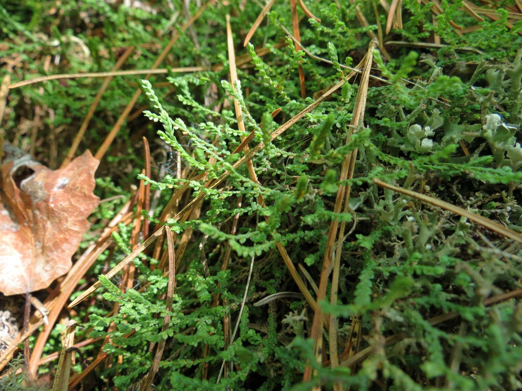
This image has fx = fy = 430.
<question>Is the separation between the brown pine needle at 339,198 and the camera under 4 cm? Reply YES or NO.</question>
<answer>NO</answer>
<question>how far is pixel 11,301 from the brown pine needle at 339,198 in real life
(Unit: cm) Just the number.</question>
<answer>9.0</answer>
<question>the depth at pixel 31,185 (cm)? Just the number.</question>
<answer>11.9</answer>
